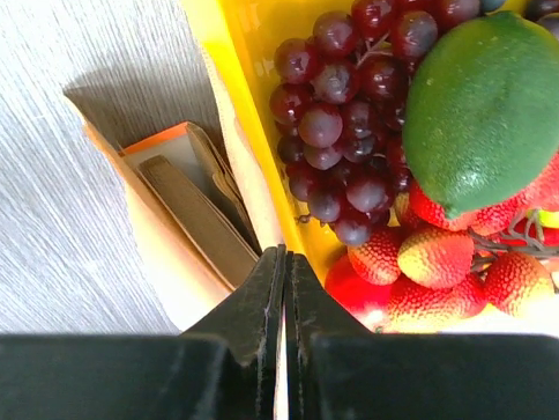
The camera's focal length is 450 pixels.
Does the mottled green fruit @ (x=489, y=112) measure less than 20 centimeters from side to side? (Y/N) Y
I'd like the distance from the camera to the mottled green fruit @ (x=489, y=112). 16.9 centimeters
